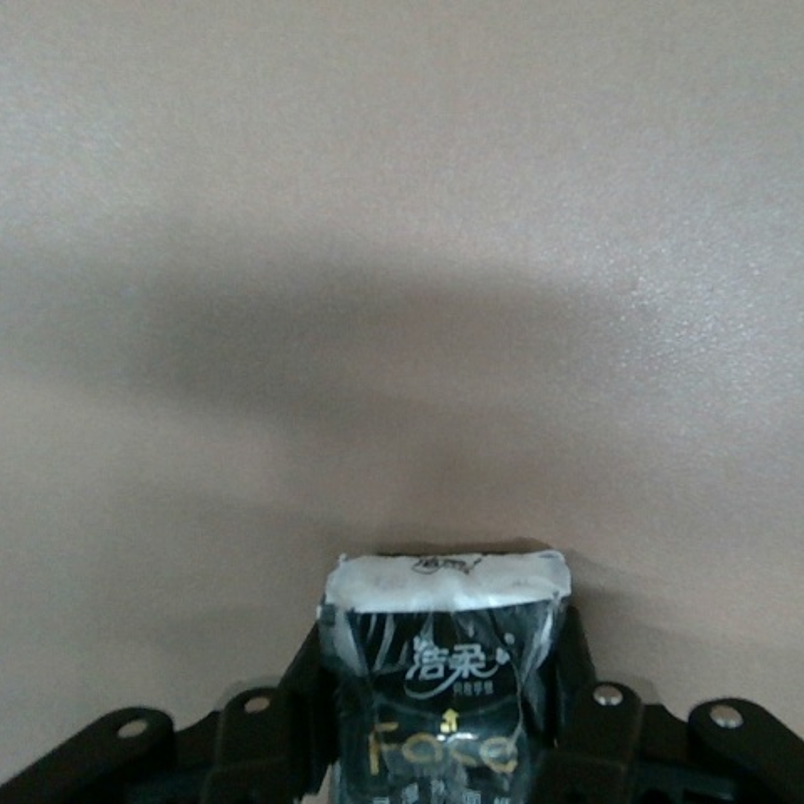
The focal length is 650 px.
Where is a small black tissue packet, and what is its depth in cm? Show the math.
Position in the image: (438, 644)
Opposite edges: (339, 677), (541, 677)
Apparent size = 541 - 339 = 202 px
Physical size ~ 4.0 cm
Distance from the camera = focal length * physical size / apparent size = 650 * 4.0 / 202 = 12.9 cm
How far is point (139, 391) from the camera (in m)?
0.15
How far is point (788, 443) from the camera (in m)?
0.14
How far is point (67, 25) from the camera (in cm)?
13.5
